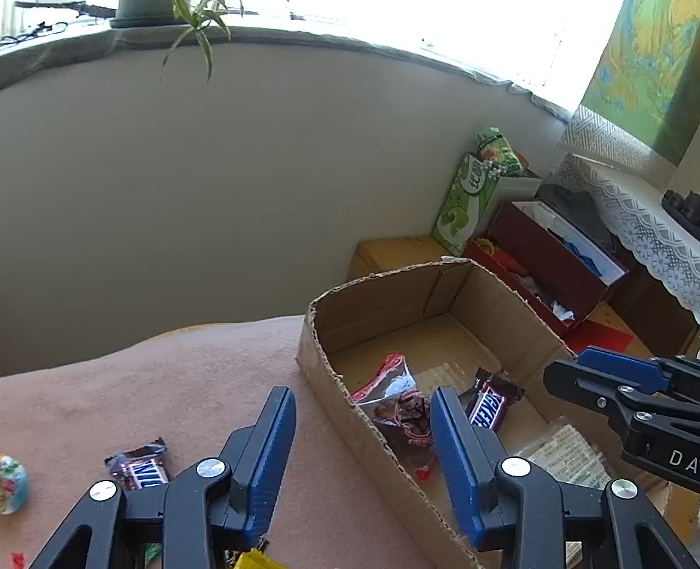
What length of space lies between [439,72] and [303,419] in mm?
674

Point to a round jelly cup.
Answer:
[3, 483]

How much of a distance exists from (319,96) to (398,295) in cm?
44.2

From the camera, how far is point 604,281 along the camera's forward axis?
649 mm

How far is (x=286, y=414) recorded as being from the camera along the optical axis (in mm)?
105

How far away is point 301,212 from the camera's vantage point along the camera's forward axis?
72.5cm

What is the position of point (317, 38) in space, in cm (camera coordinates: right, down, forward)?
(-5.5, -38.8, 50.1)

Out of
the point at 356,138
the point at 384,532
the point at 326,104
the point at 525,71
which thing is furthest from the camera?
the point at 525,71

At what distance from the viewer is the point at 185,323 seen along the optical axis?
0.76 m

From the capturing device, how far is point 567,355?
0.824 feet

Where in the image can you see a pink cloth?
(83, 401)

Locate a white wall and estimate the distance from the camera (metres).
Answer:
(188, 187), 0.570 metres

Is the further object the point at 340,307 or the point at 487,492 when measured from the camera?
the point at 340,307

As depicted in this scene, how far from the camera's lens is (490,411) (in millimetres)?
243

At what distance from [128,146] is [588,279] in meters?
0.86

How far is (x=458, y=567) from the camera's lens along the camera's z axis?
0.463ft

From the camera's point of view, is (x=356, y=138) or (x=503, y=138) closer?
(x=356, y=138)

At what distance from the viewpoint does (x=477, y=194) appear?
804mm

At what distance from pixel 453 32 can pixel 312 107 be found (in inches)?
48.28

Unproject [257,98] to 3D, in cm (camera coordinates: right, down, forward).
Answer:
(-14.6, -29.3, 52.9)
